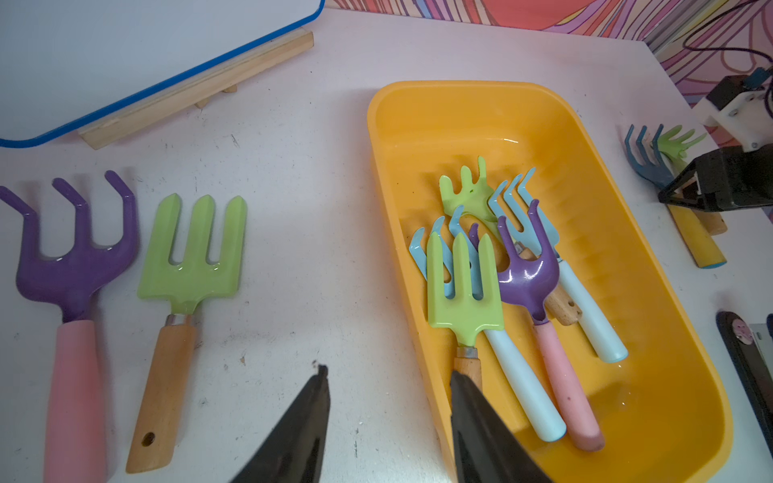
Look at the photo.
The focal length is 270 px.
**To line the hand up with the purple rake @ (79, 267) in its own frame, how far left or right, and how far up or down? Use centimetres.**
Left 23.1 centimetres / down 2.2 centimetres

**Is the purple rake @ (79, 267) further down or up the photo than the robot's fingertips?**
Up

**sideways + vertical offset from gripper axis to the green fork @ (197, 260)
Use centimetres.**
Left 15.8 centimetres / down 2.9 centimetres

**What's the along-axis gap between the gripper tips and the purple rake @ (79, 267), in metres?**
Approx. 0.109 metres

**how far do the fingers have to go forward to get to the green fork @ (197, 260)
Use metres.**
Approx. 0.130 metres

